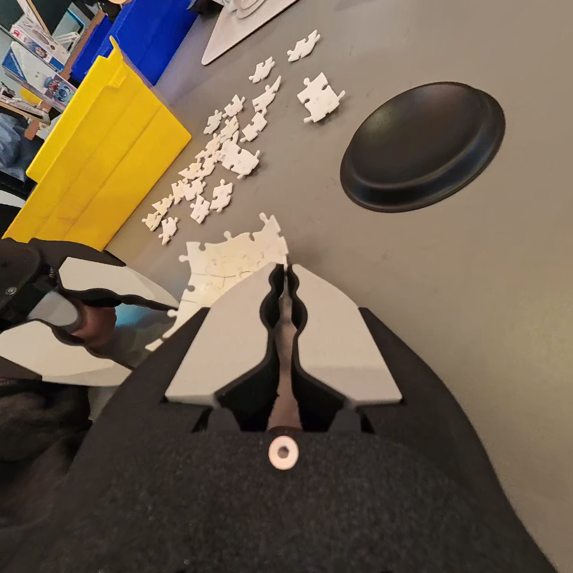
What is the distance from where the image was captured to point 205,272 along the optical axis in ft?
0.58

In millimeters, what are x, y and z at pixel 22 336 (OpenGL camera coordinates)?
(-172, -32, -157)

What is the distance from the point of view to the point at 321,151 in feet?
0.65

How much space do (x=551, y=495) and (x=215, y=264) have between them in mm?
194

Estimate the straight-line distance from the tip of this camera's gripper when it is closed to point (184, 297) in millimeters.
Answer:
85

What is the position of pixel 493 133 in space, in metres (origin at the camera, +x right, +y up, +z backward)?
(0.109, 0.080, -0.126)

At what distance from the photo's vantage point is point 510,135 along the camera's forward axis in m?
0.13

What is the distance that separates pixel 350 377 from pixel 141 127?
15.17 inches

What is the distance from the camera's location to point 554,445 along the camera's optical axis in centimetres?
8.7

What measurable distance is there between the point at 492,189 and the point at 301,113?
18.0 centimetres

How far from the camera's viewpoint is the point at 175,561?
3.7 cm

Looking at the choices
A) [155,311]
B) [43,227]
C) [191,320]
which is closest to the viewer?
[191,320]

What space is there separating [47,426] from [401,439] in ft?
1.15

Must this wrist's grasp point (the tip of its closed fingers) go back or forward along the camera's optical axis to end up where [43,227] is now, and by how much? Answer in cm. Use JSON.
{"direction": "forward", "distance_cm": 18.5}

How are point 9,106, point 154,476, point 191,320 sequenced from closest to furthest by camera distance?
point 154,476 < point 191,320 < point 9,106

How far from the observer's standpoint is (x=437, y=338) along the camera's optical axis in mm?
117

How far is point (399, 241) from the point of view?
14.1 cm

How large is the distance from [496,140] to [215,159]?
261mm

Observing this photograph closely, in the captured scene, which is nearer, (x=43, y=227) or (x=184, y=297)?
(x=184, y=297)

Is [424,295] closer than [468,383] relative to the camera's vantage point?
No

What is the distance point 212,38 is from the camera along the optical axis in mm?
423

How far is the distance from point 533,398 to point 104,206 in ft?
1.54

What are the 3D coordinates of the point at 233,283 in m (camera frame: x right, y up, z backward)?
(-0.037, 0.002, -0.169)

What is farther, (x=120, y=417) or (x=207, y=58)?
(x=207, y=58)

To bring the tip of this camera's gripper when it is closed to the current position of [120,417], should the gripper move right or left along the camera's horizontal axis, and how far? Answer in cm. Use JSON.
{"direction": "left", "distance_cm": 4.0}

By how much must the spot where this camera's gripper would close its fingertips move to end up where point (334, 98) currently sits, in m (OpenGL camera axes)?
(0.042, 0.149, -0.061)

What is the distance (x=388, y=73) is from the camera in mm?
186
